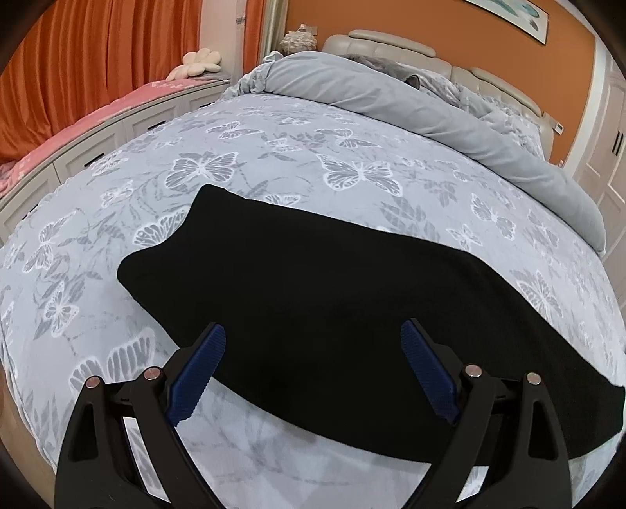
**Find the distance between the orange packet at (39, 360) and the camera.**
Not visible.

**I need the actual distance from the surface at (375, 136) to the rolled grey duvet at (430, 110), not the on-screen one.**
Roughly 0.312 m.

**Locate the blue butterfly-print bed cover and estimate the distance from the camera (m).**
(274, 157), 0.406 m

